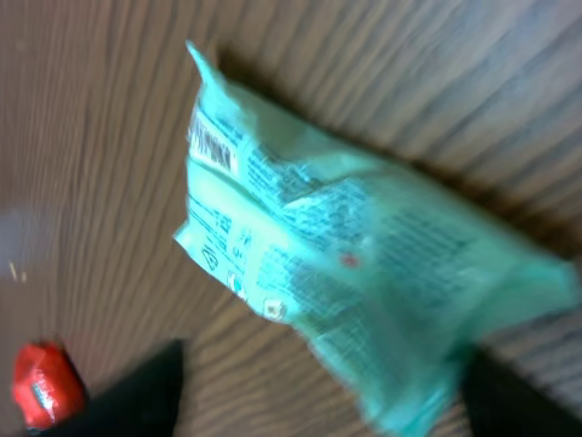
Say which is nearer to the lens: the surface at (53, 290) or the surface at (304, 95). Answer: surface at (304, 95)
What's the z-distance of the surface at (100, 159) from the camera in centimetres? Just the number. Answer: 21.9
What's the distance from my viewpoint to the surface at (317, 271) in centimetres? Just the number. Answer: 11.6
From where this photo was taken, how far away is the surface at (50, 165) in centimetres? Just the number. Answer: 25.6
